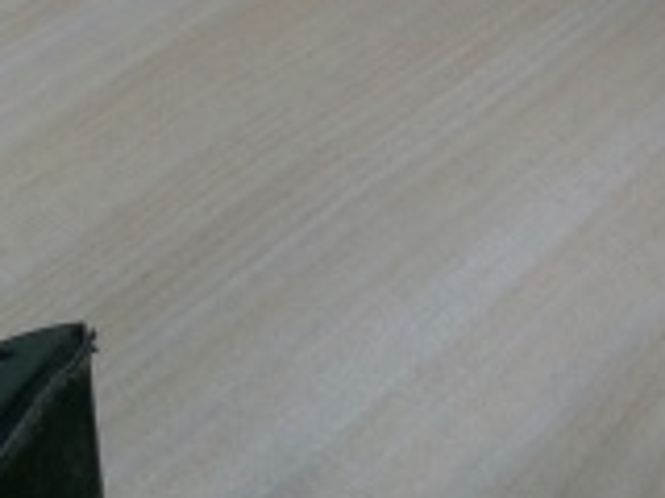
So is pixel 72,358 further from the camera than 20 centimeters, would you say? Yes or no?
no
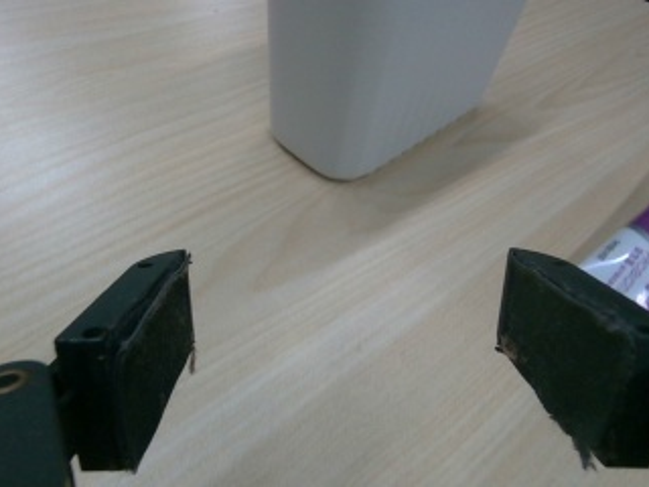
So is pixel 187,90 further from the camera than 11 centimeters, would you say? Yes or no?
yes
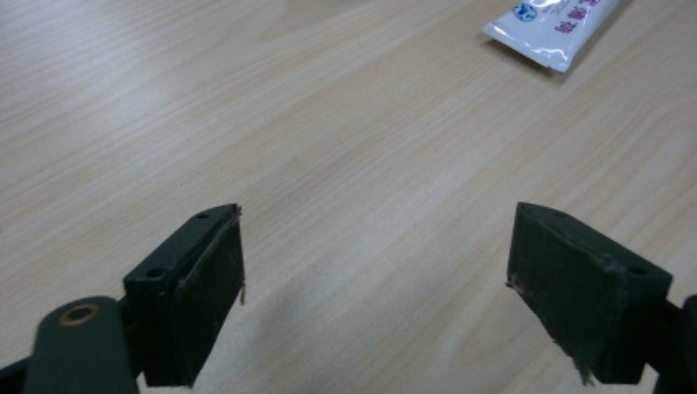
So is pixel 148,358 further from the camera than 5 centimeters, would you say? Yes or no?
yes
